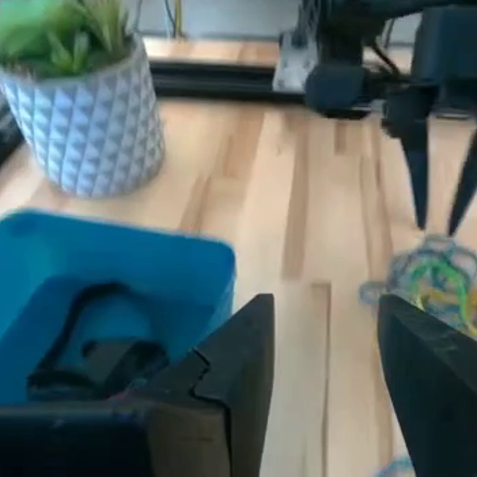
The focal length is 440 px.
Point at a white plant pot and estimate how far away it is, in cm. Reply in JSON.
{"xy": [86, 116], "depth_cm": 37.7}
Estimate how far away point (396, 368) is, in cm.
9.1
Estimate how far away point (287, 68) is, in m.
0.59
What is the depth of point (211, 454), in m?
0.05
